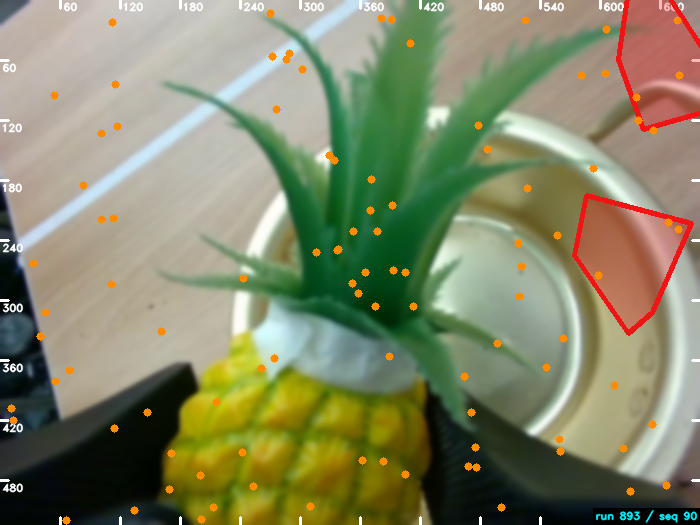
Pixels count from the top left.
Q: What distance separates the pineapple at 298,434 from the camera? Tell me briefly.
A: The camera is 0.076 m from the pineapple at 298,434.
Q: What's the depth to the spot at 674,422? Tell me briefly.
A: About 0.122 m.
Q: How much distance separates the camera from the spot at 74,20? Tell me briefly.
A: Maybe 0.368 m.
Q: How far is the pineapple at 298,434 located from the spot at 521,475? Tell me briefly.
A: ~0.037 m
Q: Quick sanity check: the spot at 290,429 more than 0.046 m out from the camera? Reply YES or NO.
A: YES
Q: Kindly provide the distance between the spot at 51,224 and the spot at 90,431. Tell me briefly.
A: It comes to 0.312 m.
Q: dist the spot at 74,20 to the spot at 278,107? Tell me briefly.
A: I get 0.237 m.
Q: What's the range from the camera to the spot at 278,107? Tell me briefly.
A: 0.285 m or so.
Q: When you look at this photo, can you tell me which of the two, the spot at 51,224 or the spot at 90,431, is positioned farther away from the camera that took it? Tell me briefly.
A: The more distant is the spot at 51,224.
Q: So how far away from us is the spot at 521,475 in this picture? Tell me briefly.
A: That's 0.061 m.
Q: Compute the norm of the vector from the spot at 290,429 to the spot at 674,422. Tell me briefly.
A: Around 0.116 m, point to point.
